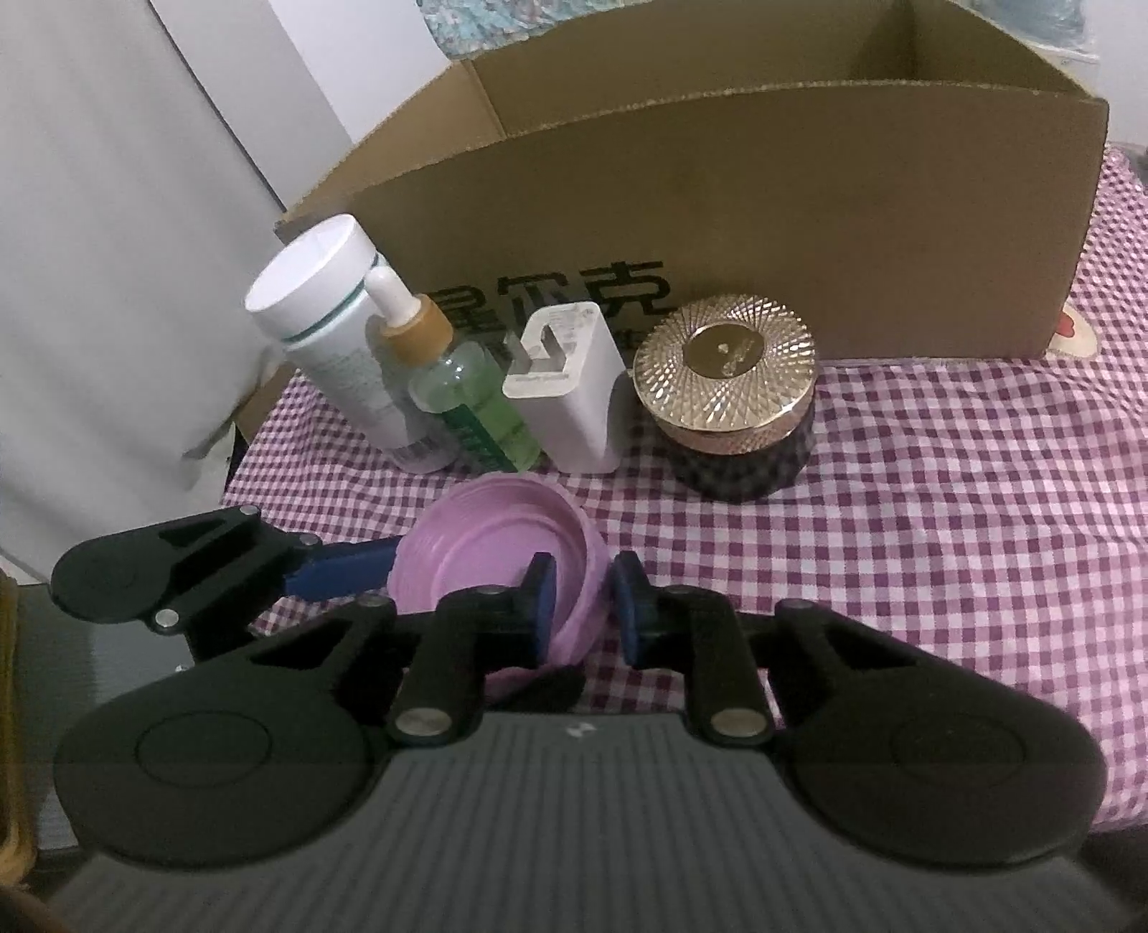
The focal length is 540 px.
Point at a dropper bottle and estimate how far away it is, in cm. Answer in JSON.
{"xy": [456, 377], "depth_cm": 17.7}
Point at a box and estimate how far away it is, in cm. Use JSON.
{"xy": [890, 169], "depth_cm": 11.8}
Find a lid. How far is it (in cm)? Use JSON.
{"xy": [727, 374], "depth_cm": 15.1}
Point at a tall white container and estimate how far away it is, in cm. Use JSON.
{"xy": [308, 303], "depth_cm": 15.8}
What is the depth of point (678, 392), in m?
0.15
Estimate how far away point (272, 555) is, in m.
0.15
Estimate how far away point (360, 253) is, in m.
0.17
